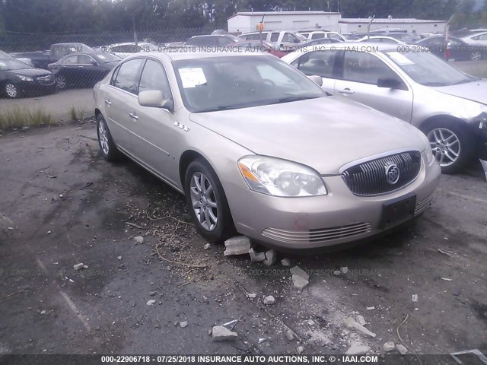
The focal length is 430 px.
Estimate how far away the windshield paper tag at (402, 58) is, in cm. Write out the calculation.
Edge pixels: (386, 53), (414, 63)
Actual span ≈ 40.8 cm
Apparent span = √((414 - 386)² + (63 - 53)²) = 30 px
Distance from the camera = focal length × actual span / apparent span = 430 × 40.8 / 30 = 584.8 cm
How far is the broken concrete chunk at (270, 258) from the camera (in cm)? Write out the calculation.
Edge pixels: (269, 249), (269, 266)
Actual span ≈ 12.9 cm
Apparent span = 266 - 249 = 17 px
Distance from the camera = focal length × actual span / apparent span = 430 × 12.9 / 17 = 326.3 cm
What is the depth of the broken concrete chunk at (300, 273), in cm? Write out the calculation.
Edge pixels: (289, 269), (309, 275)
Actual span ≈ 15.5 cm
Apparent span = √((309 - 289)² + (275 - 269)²) = 21 px
Distance from the camera = focal length × actual span / apparent span = 430 × 15.5 / 21 = 317.4 cm
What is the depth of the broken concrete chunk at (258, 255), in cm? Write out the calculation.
Edge pixels: (249, 255), (265, 255)
Actual span ≈ 12.8 cm
Apparent span = 265 - 249 = 16 px
Distance from the camera = focal length × actual span / apparent span = 430 × 12.8 / 16 = 344.0 cm
